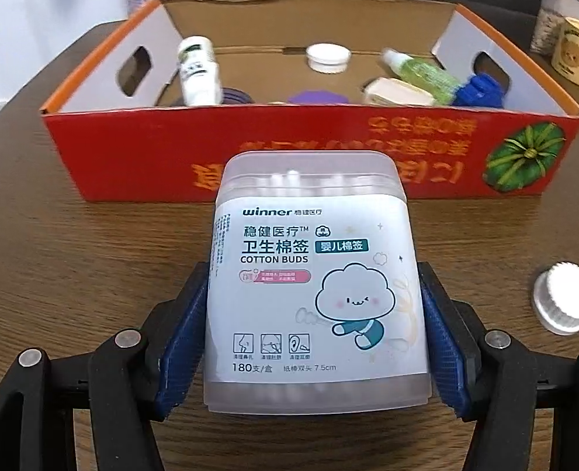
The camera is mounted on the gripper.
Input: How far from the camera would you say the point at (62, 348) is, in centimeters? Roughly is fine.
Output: 15cm from the camera.
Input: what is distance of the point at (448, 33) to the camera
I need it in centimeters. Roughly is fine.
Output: The point at (448, 33) sits about 31cm away.
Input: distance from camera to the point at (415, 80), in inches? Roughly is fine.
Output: The camera is 11in from the point at (415, 80).
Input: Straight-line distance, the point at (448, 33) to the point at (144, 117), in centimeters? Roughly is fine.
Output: My estimate is 32cm.
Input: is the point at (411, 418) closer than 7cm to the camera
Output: no
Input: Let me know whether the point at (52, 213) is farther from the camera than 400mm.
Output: no
